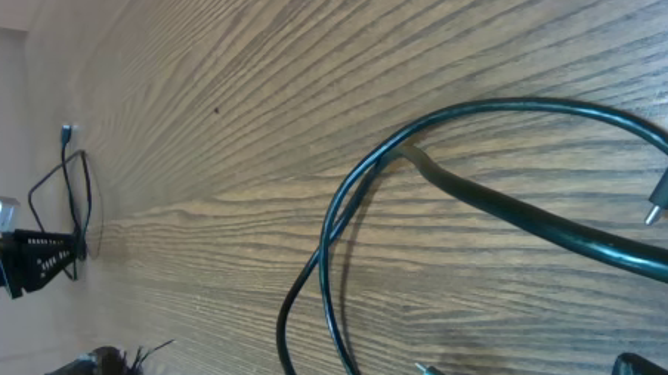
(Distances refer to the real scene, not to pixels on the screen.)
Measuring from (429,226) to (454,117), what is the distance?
51 mm

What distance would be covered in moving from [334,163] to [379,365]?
0.111m

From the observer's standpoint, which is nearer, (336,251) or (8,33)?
(336,251)

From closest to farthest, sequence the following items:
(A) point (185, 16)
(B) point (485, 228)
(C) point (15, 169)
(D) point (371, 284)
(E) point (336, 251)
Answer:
(B) point (485, 228), (D) point (371, 284), (E) point (336, 251), (A) point (185, 16), (C) point (15, 169)

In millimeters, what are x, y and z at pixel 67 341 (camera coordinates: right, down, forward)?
(-497, 290, 932)

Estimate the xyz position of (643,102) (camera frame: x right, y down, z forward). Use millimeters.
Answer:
(97, -27, 142)

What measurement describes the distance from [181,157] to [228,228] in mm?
99

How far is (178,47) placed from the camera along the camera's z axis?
41.9 centimetres

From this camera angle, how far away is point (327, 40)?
26.4 centimetres

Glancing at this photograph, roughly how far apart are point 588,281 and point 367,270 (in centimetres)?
11.7

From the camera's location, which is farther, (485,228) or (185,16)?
(185,16)

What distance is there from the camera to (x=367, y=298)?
0.830 feet

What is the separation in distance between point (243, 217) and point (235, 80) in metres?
0.098

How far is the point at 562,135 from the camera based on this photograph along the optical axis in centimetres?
16.4

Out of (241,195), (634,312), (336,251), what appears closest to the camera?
(634,312)

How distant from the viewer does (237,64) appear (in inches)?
13.46

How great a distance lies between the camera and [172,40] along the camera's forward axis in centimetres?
42.9

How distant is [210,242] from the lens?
15.77 inches

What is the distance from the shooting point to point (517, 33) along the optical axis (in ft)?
0.573

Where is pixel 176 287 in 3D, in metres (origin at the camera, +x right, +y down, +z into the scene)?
(-0.148, 0.095, 0.468)

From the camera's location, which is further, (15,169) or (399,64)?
(15,169)

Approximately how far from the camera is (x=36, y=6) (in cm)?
87.0

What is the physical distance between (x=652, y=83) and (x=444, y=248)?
0.343 ft
